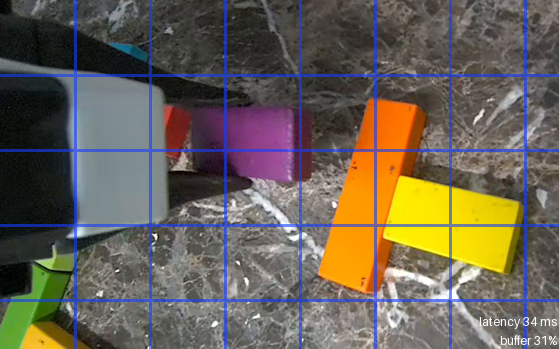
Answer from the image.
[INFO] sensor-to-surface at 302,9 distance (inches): 12
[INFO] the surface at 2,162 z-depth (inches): 4
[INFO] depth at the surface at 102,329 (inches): 14
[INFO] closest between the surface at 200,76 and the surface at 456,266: surface at 456,266
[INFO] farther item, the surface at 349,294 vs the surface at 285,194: surface at 285,194
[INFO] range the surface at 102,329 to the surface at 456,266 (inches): 9
